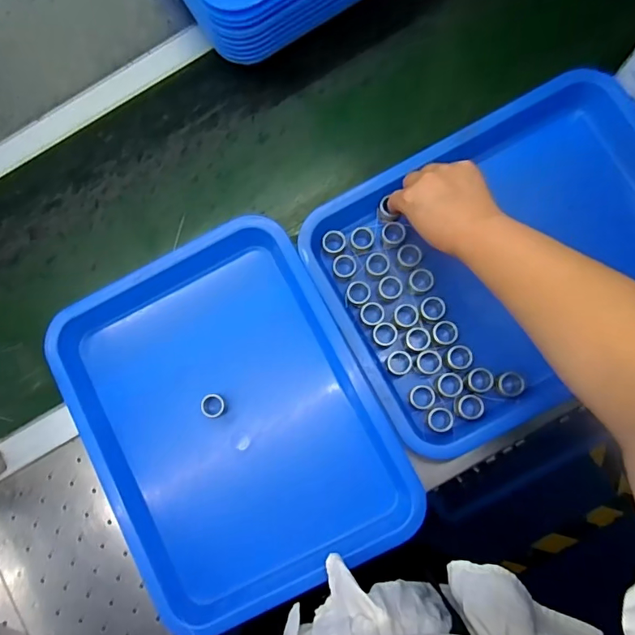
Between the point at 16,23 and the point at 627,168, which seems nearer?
the point at 627,168

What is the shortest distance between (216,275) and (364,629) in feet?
1.247

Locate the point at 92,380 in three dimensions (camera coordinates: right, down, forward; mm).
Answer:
(-249, 71, 488)

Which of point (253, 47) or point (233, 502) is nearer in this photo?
point (233, 502)

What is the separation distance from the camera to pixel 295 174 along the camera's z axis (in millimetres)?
584

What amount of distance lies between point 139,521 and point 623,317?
467 millimetres

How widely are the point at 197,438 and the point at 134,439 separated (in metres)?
0.070

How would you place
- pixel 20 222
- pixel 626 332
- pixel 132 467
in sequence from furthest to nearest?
1. pixel 20 222
2. pixel 132 467
3. pixel 626 332

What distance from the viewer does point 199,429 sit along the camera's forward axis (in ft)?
1.701

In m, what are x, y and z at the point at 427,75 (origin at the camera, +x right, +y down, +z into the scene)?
(0.126, -0.281, 0.602)

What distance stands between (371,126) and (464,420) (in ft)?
1.173

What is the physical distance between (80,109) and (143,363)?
0.335m

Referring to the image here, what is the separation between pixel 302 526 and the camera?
0.490 meters

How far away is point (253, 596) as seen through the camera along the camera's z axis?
17.85 inches

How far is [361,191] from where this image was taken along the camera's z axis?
525 mm

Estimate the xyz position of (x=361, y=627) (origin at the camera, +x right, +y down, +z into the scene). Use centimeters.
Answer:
(3.4, 24.4, 34.4)

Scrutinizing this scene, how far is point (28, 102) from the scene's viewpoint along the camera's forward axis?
1.965 feet

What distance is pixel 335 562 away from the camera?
0.400m

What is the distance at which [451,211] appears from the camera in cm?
43.9

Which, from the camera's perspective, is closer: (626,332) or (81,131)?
(626,332)

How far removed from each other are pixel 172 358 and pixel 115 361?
0.062 metres

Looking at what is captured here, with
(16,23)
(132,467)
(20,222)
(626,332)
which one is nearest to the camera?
(626,332)

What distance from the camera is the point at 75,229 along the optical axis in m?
0.556
